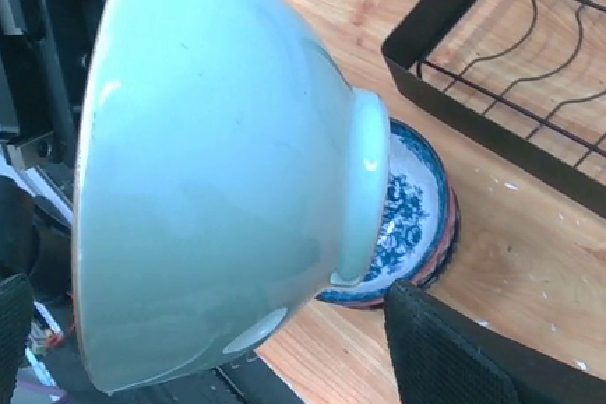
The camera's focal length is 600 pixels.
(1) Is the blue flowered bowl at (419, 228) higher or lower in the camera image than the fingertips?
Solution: higher
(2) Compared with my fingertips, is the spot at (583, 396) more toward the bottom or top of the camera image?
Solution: bottom
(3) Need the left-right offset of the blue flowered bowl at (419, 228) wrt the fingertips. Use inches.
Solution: 4.9 in right
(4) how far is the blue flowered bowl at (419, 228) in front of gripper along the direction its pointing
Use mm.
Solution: roughly 156 mm
